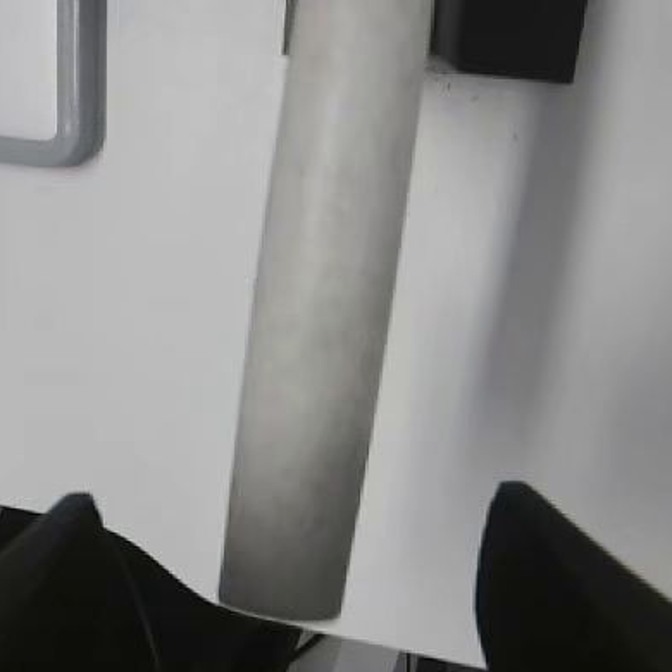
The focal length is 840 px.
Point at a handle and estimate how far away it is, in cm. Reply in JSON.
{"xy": [328, 328], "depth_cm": 10.8}
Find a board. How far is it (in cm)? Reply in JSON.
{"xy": [78, 128], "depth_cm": 25.4}
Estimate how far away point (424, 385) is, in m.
0.263
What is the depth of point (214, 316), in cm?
27.0
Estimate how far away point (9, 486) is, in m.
0.307
